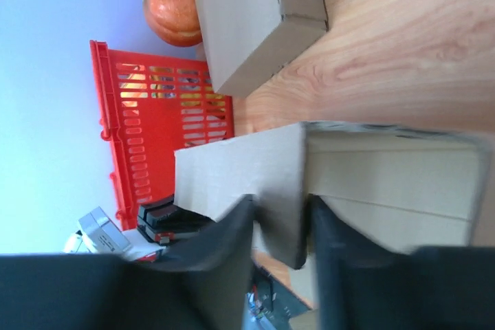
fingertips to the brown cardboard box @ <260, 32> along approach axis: 0.274 m.
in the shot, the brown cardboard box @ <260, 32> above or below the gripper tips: Above.
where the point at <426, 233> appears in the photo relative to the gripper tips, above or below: Below.
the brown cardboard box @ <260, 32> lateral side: Left.
